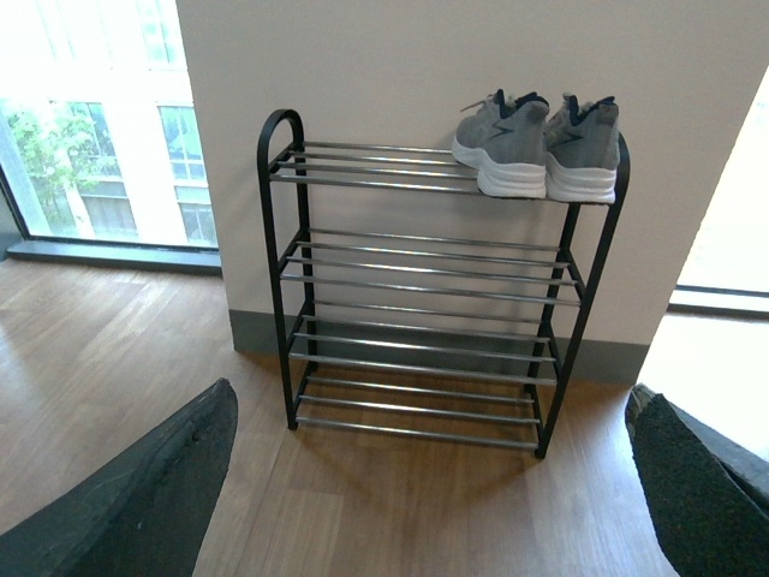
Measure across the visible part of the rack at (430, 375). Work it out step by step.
Real size ~ 49.0 cm
Opposite edges: (269, 272), (594, 298)
Apparent size = sqrt((594 - 269)**2 + (298 - 272)**2) = 326 px
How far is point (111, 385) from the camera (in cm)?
103.0
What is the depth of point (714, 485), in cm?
7.5
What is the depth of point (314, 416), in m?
0.925
